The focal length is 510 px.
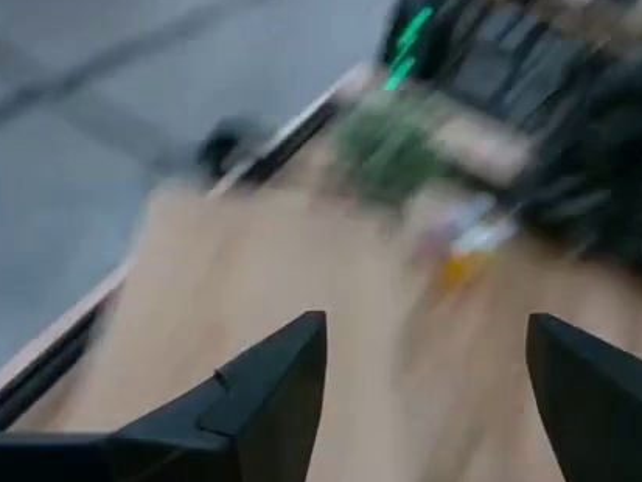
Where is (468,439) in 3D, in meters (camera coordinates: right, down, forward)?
(0.148, 0.198, 0.484)

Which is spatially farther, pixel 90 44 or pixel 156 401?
pixel 90 44

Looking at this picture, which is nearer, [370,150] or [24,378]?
[24,378]

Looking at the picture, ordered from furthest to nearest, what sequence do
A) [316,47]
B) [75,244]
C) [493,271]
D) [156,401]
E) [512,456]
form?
[316,47] > [75,244] > [493,271] > [512,456] > [156,401]

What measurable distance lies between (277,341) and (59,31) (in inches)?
105.99

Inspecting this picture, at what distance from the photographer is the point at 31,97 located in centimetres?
203.8

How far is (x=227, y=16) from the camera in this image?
274.6cm

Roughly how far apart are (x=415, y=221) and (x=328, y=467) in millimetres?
435

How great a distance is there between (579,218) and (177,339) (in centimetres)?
55.1

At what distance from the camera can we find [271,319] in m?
0.370

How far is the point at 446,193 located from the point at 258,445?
706 millimetres

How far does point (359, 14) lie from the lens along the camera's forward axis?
3076mm

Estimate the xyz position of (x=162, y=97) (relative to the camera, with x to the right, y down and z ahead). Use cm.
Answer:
(-64.0, -59.1, 218.5)

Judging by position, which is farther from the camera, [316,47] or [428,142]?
[316,47]

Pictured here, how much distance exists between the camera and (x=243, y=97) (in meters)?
2.291

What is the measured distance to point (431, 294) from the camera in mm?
605

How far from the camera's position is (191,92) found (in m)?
2.246

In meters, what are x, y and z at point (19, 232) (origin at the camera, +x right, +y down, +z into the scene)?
(-0.879, -0.024, 1.611)

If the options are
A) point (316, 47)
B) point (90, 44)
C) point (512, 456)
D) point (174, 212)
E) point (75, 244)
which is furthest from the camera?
point (316, 47)

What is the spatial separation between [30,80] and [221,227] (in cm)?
205.7

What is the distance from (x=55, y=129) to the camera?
1.936m

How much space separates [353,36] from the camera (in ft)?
9.431

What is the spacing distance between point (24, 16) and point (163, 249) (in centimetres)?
250.5
